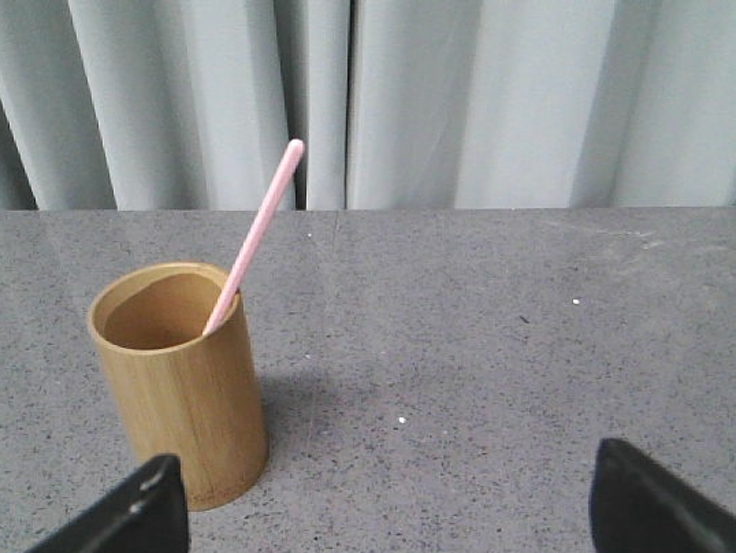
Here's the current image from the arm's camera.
(1) To close up the packing gap between the gripper and the bamboo cup, which direction should the bamboo cup be pushed, as seen from the camera, left or right? Answer in JSON.
Solution: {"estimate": "right"}
(2) The bamboo cup would vanish from the frame earliest under a pan in which direction, right or left? Answer in JSON.
Solution: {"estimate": "right"}
